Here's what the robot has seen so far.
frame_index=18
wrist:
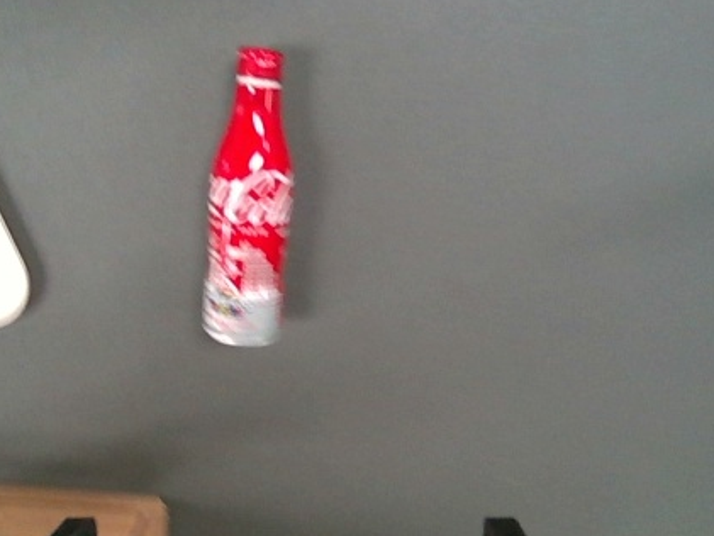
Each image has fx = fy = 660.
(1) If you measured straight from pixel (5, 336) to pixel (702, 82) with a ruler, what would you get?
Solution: They're about 519 millimeters apart.
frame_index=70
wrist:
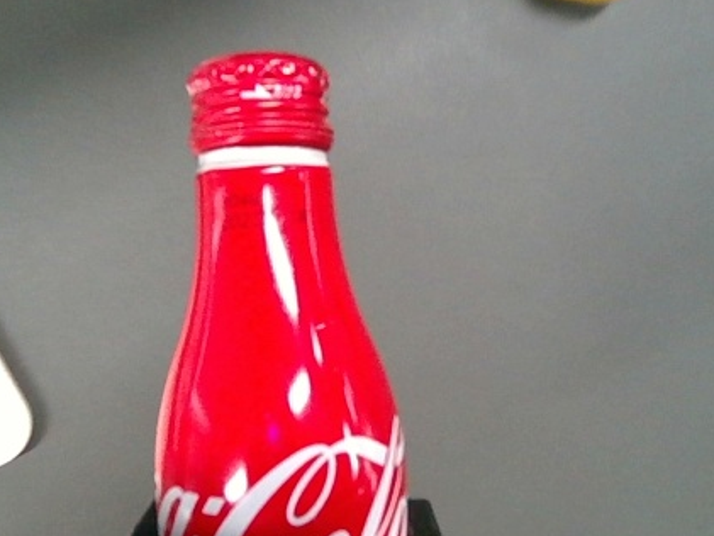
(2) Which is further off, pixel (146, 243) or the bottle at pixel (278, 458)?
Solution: Pixel (146, 243), by depth.
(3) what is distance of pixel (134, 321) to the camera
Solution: About 481 millimeters from the camera.
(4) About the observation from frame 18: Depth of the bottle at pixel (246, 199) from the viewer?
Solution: Roughly 401 millimeters.
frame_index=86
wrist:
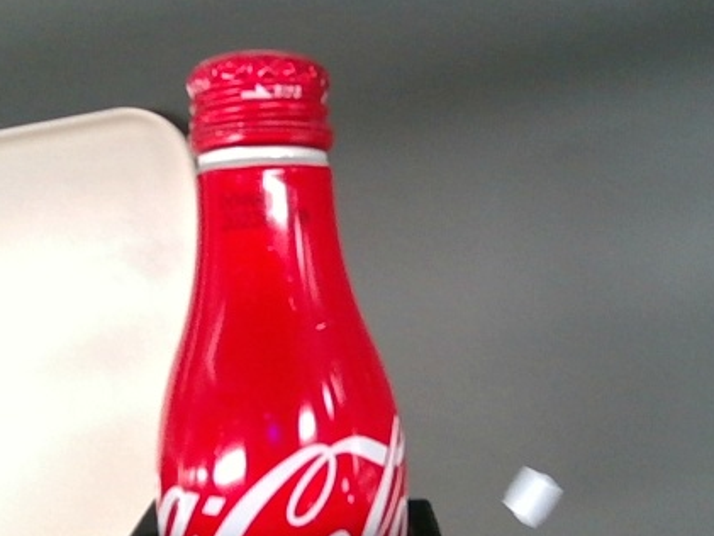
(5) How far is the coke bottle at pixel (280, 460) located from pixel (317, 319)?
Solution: Close to 25 millimeters.
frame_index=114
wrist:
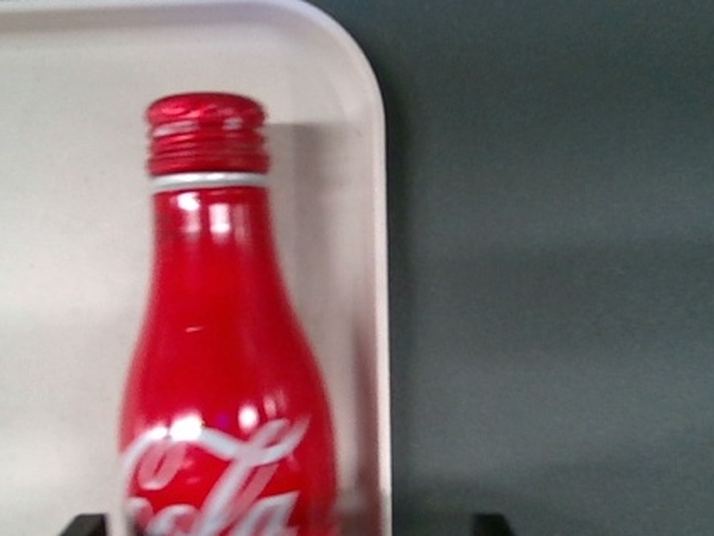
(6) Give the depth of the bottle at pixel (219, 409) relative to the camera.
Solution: It's about 135 millimeters away.
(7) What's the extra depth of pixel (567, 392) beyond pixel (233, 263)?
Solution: 47 millimeters.
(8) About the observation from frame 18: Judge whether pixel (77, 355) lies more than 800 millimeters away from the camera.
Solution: No
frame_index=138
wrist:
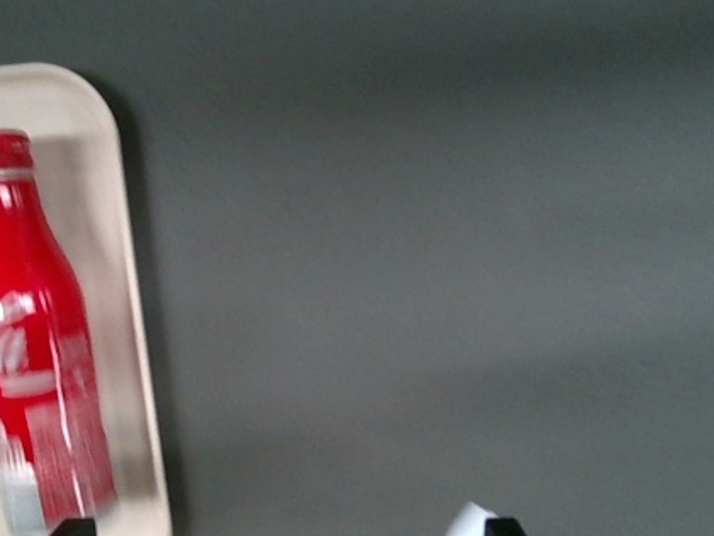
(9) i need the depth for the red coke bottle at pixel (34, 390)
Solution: About 282 millimeters.
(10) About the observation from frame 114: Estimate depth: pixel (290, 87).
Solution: Pixel (290, 87) sits about 183 millimeters away.
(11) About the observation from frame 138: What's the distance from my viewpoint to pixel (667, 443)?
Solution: Its depth is about 358 millimeters.
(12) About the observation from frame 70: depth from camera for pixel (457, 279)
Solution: Its depth is about 515 millimeters.
